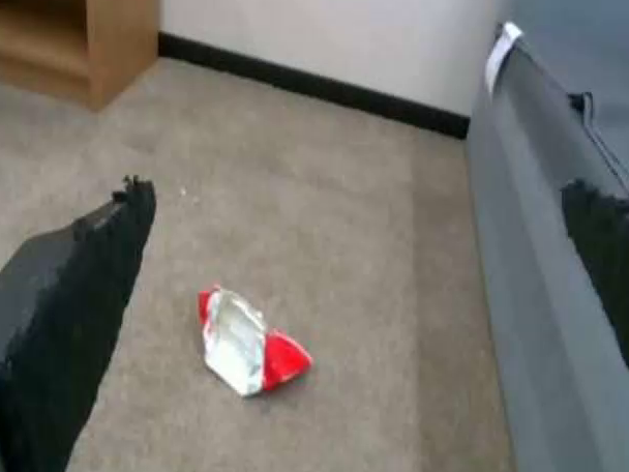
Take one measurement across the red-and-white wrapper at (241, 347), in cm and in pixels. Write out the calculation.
Actual size ≈ 8.6 cm
Edge pixels: (218, 375), (264, 320)
Apparent size = sqrt((264 - 218)^2 + (375 - 320)^2) = 72 px
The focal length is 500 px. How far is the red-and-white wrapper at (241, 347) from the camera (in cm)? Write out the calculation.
Distance from the camera = focal length * actual size / apparent size = 500 * 8.6 / 72 = 59.7 cm
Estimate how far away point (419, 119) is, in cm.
130.6
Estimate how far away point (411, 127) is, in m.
1.307
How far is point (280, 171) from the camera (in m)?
1.026
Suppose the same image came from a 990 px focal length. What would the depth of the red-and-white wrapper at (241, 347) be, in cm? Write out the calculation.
Distance from the camera = focal length * actual size / apparent size = 990 * 8.6 / 72 = 118.2 cm
